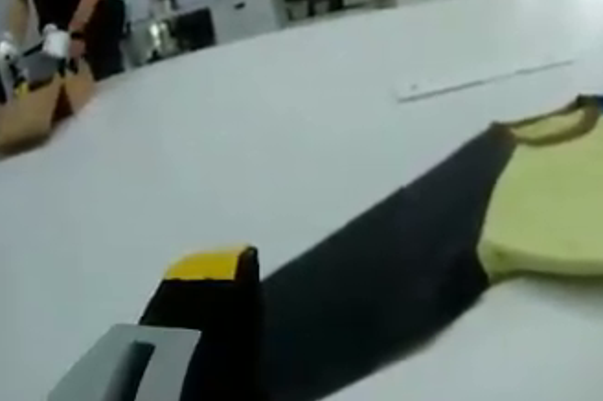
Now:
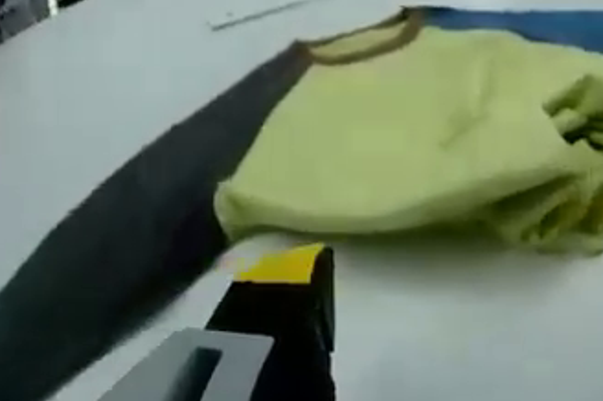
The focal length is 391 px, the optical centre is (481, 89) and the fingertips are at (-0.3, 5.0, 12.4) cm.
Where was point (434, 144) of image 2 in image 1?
out of view
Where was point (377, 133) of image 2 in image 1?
[591, 203]
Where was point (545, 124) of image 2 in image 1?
out of view
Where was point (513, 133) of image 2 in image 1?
out of view
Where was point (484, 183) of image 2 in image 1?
out of view
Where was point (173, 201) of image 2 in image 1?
[436, 248]
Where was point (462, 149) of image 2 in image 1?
out of view
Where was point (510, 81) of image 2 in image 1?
out of view
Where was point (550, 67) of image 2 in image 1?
out of view
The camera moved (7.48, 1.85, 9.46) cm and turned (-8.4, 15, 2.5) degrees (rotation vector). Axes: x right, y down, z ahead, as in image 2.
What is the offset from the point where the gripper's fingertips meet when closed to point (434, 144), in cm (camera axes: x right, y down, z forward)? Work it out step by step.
In image 1: out of view, so can't triangulate
Depth by eye ≈ 21.2 cm
Right of the camera = (x - centre x) · depth / focal length = (434 - 481) · 21.2 / 391 = -2.5 cm
Down from the camera = (y - centre y) · depth / focal length = (144 - 89) · 21.2 / 391 = 3.0 cm
Offset = (right, down, depth) - fingertips = (-2.5, 3.0, 21.2) - (-0.3, 5.0, 12.4) = (-2.2, -2.0, 8.8) cm
Is that point where the fingertips would close? no
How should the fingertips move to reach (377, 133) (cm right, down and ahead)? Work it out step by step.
In image 1: (591, 203)
Lens distortion: too large to triangulate
Depth by eye ≈ 23.2 cm
Right of the camera ≈ -6.3 cm
Down from the camera ≈ 2.7 cm
Offset = (right, down, depth) - fingertips = (-6.3, 2.7, 23.2) - (-0.3, 5.0, 12.4) = (-6.0, -2.3, 10.8) cm
Is that point where the fingertips would close? no
